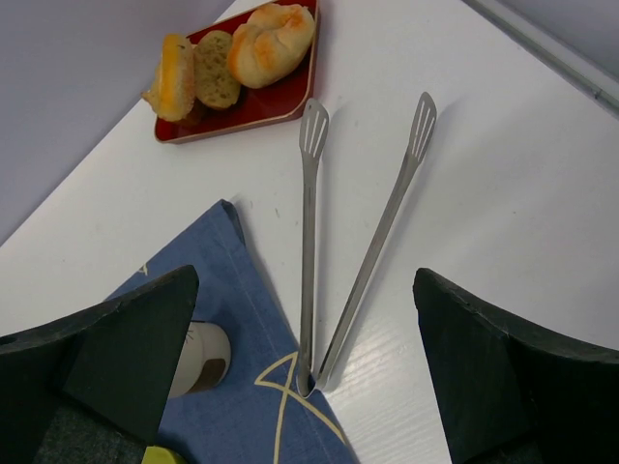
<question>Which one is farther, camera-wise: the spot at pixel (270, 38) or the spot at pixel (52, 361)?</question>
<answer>The spot at pixel (270, 38)</answer>
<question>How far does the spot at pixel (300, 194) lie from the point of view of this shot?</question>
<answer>Around 39.0 centimeters</answer>
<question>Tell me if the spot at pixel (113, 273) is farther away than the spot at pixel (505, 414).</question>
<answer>Yes</answer>
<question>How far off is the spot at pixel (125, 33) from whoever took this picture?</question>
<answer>Around 50.6 centimeters</answer>
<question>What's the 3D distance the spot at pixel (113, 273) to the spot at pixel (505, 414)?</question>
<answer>Around 52.1 centimeters</answer>
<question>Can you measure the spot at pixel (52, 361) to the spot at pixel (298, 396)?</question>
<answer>Around 28.8 centimeters</answer>
